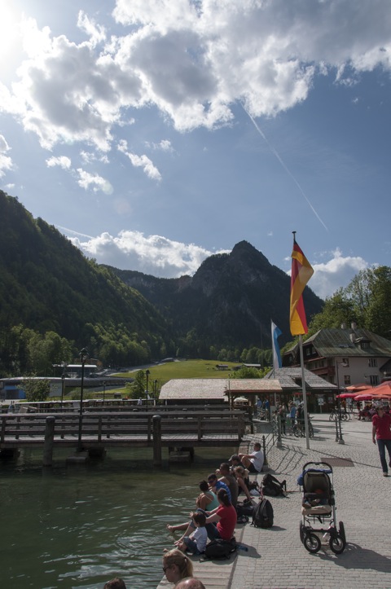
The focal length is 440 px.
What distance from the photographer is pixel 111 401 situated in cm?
4597

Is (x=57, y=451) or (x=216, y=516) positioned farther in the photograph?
(x=57, y=451)

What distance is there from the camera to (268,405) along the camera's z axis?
4316cm

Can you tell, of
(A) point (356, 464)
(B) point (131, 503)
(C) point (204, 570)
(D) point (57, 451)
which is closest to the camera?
(C) point (204, 570)

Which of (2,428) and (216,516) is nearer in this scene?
(216,516)

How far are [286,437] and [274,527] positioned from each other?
1833 cm

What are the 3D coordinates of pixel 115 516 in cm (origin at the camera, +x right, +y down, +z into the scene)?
(-237, 658, 1313)

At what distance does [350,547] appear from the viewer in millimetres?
8141

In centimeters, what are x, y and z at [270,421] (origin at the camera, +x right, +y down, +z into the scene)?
(626, 1067, 3725)

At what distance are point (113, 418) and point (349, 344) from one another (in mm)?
57581

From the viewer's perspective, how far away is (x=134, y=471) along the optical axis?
21.7 metres

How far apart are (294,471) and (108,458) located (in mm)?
13456

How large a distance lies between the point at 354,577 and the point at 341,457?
1328 cm

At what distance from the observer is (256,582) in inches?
262

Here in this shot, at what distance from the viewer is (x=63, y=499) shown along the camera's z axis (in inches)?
623

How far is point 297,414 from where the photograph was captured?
34.3m

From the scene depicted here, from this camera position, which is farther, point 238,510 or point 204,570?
point 238,510

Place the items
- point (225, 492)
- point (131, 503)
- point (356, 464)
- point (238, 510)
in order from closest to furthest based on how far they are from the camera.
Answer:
point (225, 492) < point (238, 510) < point (131, 503) < point (356, 464)

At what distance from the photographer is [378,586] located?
6.36m

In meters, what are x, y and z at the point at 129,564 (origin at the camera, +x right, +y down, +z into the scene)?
(-1.39, 5.71, 9.39)

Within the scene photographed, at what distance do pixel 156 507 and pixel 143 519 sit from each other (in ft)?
4.89

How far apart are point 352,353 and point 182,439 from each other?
55.5 m

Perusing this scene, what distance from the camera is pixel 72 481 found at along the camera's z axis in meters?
19.2
